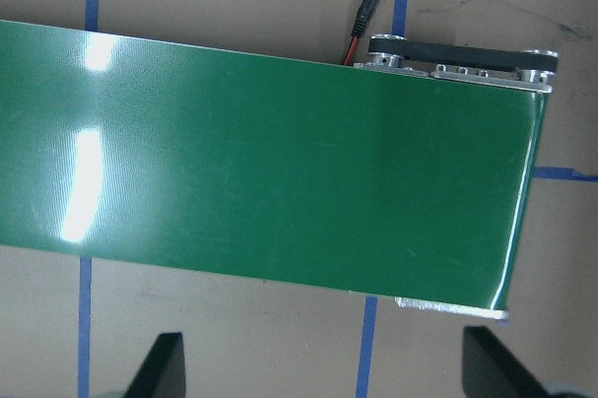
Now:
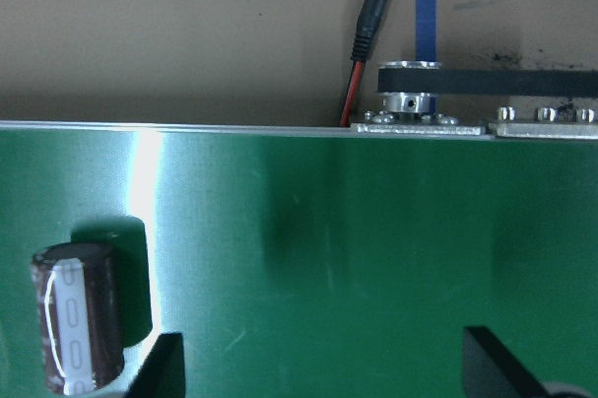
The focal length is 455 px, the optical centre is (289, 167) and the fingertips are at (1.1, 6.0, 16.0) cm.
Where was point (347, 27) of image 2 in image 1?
[350, 14]
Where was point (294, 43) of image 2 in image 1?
[315, 20]
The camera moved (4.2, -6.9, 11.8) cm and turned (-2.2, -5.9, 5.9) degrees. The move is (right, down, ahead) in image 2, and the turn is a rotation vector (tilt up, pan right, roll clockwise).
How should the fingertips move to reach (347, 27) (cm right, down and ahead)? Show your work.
In image 1: (350, 14)
Lens distortion: small
Corrected for the turn = (350, 14) rotated by (2.2, 5.9, -5.9) degrees = (382, -17)
Parallax in y = -17 - 27 = -44 px
Pixels from centre = -17 - 167 = -184 px
Depth = (focal length * move down - pixels from centre * move ahead) / parallax = (455 * (-6.9) - (-184) * 11.8) / (-44) = (-3139.5 - (-2171.2)) / (-44) = -968.3 / (-44) = 22.0 cm
Right of the camera = (x - centre x) * depth / focal length = (347 - 289) * 22.0 / 455 = 2.8 cm
Down from the camera = (y - centre y) * depth / focal length = (27 - 167) * 22.0 / 455 = -6.8 cm
From the fingertips = (right, down, depth) - fingertips = (2.8, -6.8, 22.0) - (1.1, 6.0, 16.0) = (1.7, -12.8, 6.0) cm
Between the fingers? no
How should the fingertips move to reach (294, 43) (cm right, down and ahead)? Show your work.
In image 1: (315, 20)
Lens distortion: small
Corrected for the turn = (315, 20) rotated by (2.2, 5.9, -5.9) degrees = (346, -5)
Parallax in x = 346 - 294 = 52 px
Pixels from centre = 346 - 289 = 57 px
Depth = (focal length * move right - pixels from centre * move ahead) / parallax = (455 * 4.2 - 57 * 11.8) / 52 = (1911 - 672.6) / 52 = 1238.4 / 52 = 23.8 cm
Right of the camera = (x - centre x) * depth / focal length = (294 - 289) * 23.8 / 455 = 0.3 cm
Down from the camera = (y - centre y) * depth / focal length = (43 - 167) * 23.8 / 455 = -6.5 cm
From the fingertips = (right, down, depth) - fingertips = (0.3, -6.5, 23.8) - (1.1, 6.0, 16.0) = (-0.8, -12.5, 7.8) cm
Between the fingers? no
